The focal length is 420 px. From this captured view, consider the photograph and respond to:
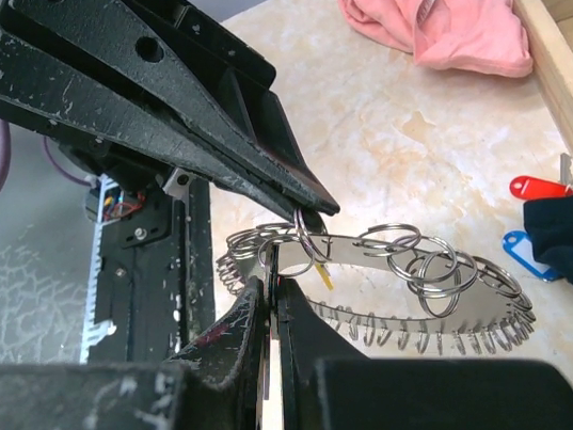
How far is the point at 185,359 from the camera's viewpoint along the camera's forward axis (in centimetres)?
7.6

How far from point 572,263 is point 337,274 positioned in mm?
184

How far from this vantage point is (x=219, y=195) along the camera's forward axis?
492mm

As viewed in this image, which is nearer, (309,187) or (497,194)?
(309,187)

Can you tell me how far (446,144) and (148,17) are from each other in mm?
328

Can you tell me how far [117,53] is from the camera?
5.37 inches

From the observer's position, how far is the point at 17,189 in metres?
0.652

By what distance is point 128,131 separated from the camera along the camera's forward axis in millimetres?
143

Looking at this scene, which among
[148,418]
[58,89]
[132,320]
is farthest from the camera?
[132,320]

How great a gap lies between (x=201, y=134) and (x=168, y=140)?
1.2 centimetres

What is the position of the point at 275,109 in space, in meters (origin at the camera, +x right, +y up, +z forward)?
(-0.005, 0.046, 0.185)

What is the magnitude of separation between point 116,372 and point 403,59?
50.6cm

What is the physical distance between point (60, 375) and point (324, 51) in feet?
1.809

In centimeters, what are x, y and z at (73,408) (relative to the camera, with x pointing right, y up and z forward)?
(-1.6, -1.5, 3.1)

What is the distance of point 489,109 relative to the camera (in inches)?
16.02

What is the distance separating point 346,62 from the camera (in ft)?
1.678

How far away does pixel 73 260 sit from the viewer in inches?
20.78

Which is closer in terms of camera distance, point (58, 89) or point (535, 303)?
point (58, 89)

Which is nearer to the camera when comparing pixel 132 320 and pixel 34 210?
pixel 132 320

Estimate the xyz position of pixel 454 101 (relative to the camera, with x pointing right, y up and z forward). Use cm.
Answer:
(17.0, 11.5, 42.6)

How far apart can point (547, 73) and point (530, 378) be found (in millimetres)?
412

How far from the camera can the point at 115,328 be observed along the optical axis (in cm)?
45.2

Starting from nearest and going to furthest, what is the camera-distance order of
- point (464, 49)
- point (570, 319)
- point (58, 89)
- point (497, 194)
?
point (58, 89), point (570, 319), point (497, 194), point (464, 49)
